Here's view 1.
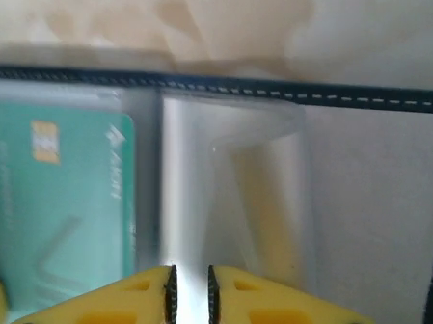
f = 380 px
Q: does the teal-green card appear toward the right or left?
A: Left.
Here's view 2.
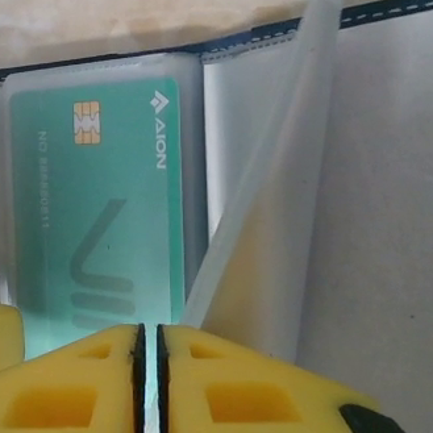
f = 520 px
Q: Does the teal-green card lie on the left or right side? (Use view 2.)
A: Left.
